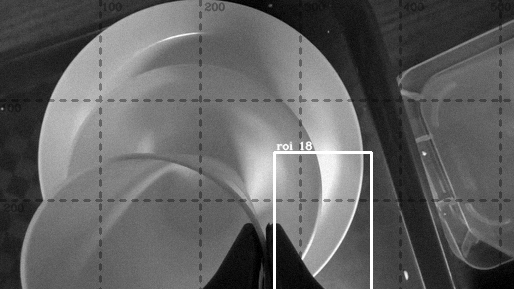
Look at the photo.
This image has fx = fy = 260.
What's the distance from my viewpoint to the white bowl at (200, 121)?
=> 149 mm.
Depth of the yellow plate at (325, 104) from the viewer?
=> 155 mm.
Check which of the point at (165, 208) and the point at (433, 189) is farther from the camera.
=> The point at (433, 189).
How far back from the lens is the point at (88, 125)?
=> 117 mm.
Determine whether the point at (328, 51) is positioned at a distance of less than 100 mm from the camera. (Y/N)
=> N.
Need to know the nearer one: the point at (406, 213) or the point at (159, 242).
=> The point at (159, 242).
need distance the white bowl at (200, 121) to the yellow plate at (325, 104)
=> 74 mm.
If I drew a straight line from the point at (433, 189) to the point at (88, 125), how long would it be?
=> 204 mm.
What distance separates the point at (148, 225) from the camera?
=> 133 mm.
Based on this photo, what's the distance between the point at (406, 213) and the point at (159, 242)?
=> 153 mm.
